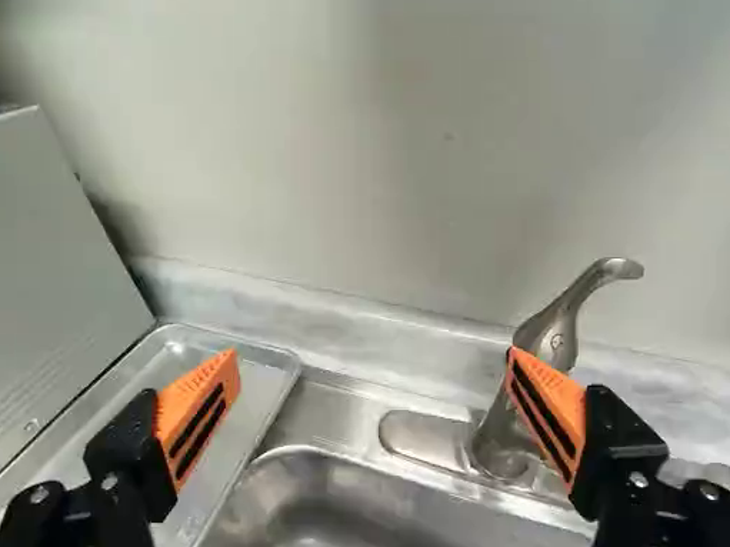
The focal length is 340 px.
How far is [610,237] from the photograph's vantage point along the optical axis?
11.58 inches

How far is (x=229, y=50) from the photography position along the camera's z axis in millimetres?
300

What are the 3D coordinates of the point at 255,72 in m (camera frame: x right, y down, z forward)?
(-0.098, -0.180, 0.305)

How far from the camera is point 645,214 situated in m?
0.275

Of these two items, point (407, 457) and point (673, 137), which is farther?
point (407, 457)

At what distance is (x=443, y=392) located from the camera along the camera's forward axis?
418mm

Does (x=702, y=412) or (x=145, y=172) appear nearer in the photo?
(x=702, y=412)

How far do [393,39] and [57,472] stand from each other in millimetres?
526

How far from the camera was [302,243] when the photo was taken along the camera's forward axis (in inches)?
15.92

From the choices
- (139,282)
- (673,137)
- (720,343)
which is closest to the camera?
(673,137)

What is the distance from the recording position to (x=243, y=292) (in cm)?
45.6

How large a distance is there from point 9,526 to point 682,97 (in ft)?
1.293

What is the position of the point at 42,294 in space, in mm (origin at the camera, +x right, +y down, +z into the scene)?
(-325, 22, 339)

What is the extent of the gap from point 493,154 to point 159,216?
0.413 metres

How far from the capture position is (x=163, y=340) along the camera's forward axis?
1.572 feet

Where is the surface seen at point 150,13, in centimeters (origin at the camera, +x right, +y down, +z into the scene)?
(-19.0, -23.1, 30.1)

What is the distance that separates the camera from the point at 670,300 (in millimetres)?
309

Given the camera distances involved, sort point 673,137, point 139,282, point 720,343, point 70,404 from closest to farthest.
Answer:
point 673,137
point 720,343
point 70,404
point 139,282

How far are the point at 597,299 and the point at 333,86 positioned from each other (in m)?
0.320

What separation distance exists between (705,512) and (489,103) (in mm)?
267

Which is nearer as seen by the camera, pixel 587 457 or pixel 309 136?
pixel 587 457

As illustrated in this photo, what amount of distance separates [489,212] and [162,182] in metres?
0.378

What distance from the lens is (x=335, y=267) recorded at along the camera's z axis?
411mm
